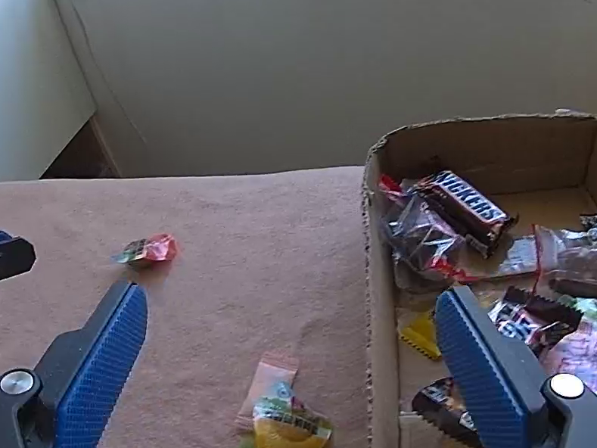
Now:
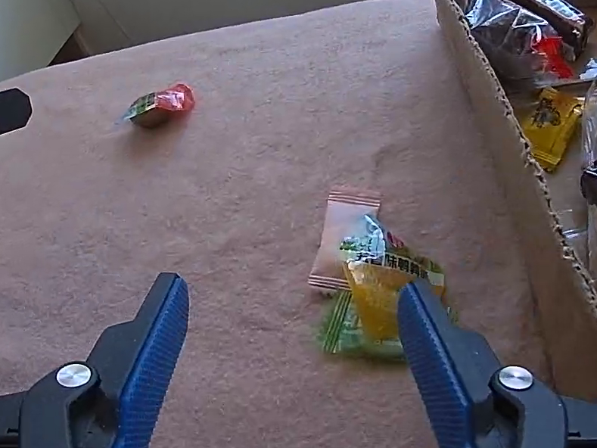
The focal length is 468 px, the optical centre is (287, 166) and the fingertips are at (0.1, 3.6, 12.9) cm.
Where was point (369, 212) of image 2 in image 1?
[286, 377]
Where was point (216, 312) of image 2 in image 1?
[170, 429]
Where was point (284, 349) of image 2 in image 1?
out of view
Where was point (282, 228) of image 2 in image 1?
[226, 375]
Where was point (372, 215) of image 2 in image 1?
[288, 379]
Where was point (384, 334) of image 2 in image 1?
out of view
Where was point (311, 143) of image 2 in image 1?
[258, 309]
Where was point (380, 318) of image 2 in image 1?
out of view
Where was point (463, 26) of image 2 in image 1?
[379, 239]
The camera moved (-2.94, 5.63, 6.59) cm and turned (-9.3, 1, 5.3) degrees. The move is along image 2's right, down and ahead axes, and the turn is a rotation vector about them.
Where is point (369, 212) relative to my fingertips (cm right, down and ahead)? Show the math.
Match in image 1: (286, 377)
Lens distortion: too large to triangulate
Depth ≈ 19.3 cm
Right of the camera = (x − centre x) × depth ÷ focal length = (369 − 287) × 19.3 ÷ 468 = 3.4 cm
Down from the camera = (y − centre y) × depth ÷ focal length = (212 − 166) × 19.3 ÷ 468 = 1.9 cm
From the fingertips = (right, down, depth) − fingertips = (3.4, 1.9, 19.3) − (0.1, 3.6, 12.9) = (3.3, -1.7, 6.4) cm
Would closing now pinch that exact spot? no
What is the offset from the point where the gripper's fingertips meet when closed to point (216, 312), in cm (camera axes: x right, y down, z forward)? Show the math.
Match in image 1: (170, 429)
Lens distortion: too large to triangulate
Depth ≈ 18.3 cm
Right of the camera ≈ -2.9 cm
Down from the camera ≈ 5.9 cm
From the fingertips = (right, down, depth) − fingertips = (-2.9, 5.9, 18.3) − (0.1, 3.6, 12.9) = (-3.0, 2.3, 5.4) cm
Would closing now pinch that exact spot? no
